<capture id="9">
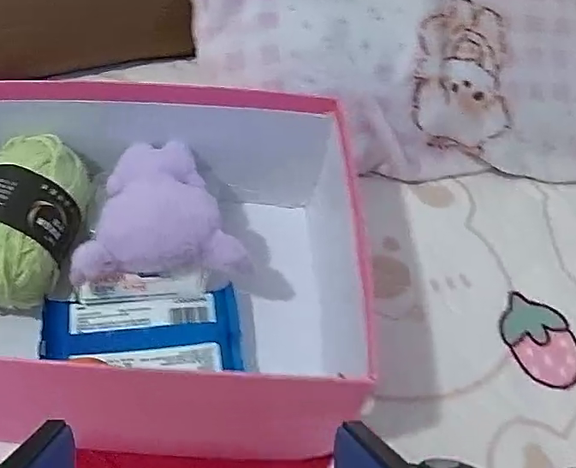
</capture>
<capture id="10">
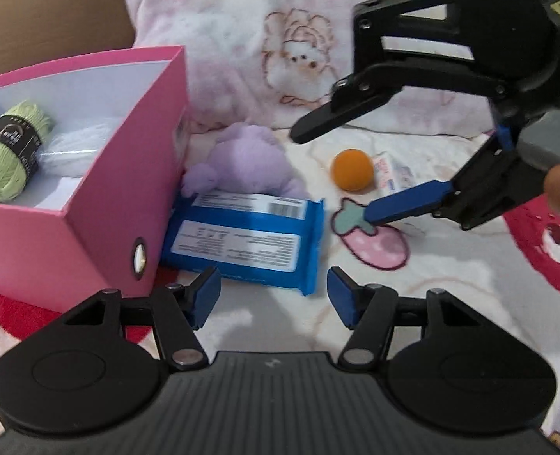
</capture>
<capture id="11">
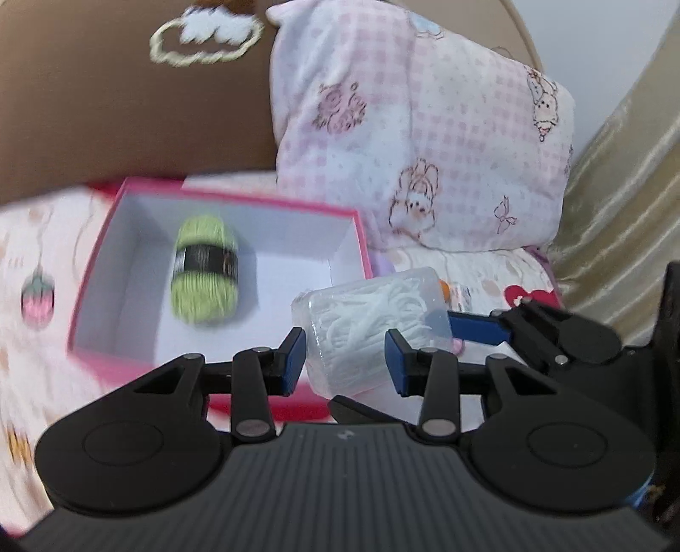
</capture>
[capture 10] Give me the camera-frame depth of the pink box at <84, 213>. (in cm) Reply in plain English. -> The pink box at <84, 213> sits about 10.1 cm away.
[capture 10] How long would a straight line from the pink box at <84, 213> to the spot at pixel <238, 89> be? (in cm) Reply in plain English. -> That's roughly 24.1 cm.
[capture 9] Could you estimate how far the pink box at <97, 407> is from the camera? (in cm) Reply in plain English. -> Close to 29.3 cm.
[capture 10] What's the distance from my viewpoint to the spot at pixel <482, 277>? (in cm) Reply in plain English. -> Estimated at 23.6 cm.
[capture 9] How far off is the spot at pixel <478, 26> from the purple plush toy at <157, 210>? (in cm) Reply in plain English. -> Around 29.3 cm, point to point.
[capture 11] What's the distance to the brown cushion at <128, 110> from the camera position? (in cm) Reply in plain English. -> About 31.1 cm.
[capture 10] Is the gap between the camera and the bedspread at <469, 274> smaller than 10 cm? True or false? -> false
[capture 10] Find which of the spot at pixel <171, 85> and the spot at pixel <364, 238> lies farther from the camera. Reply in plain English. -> That's the spot at pixel <364, 238>.
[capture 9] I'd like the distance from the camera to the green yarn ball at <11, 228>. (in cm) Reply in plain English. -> Approximately 35.4 cm.
